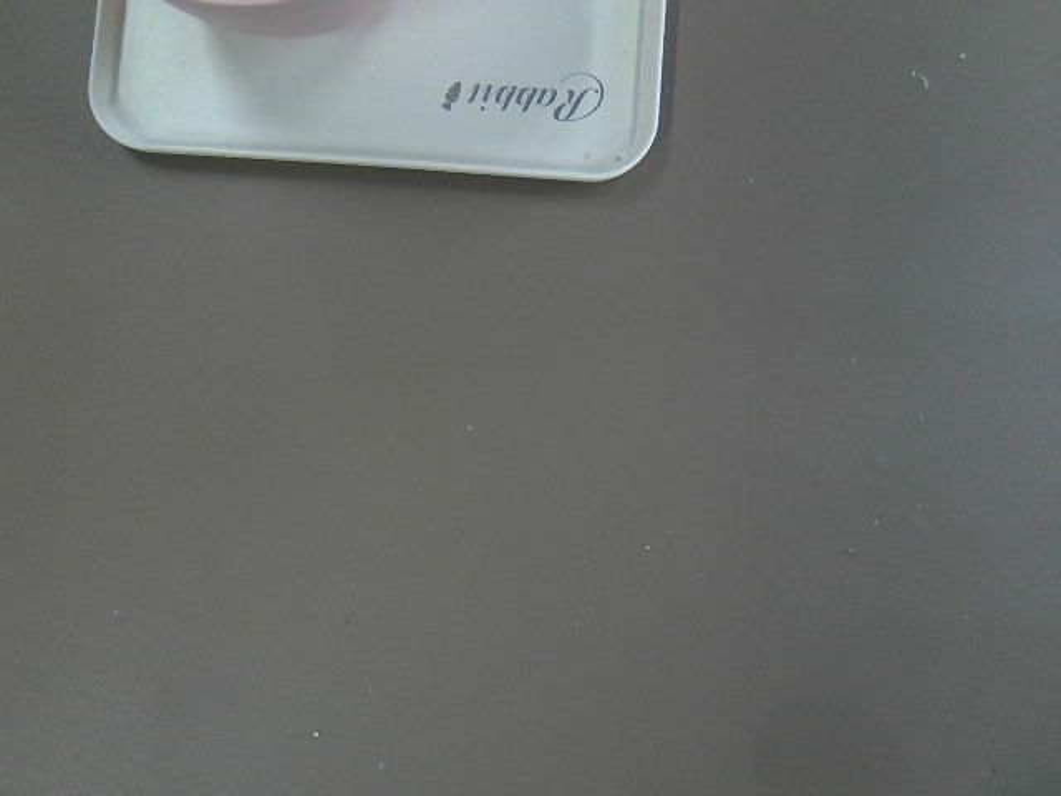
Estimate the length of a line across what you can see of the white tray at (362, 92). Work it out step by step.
Real span ≈ 31.2 cm
Edge pixels: (90, 90), (658, 90)
Span in the image = 658 − 90 = 568 px
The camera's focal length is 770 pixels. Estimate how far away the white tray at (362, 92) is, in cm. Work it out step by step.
Depth = focal length × real span / span in the image = 770 × 31.2 / 568 = 42.3 cm
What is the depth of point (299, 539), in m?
0.42
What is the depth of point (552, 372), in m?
0.42
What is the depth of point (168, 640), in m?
0.41
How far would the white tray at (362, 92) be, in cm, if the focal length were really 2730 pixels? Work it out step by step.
Depth = focal length × real span / span in the image = 2730 × 31.2 / 568 = 150.0 cm
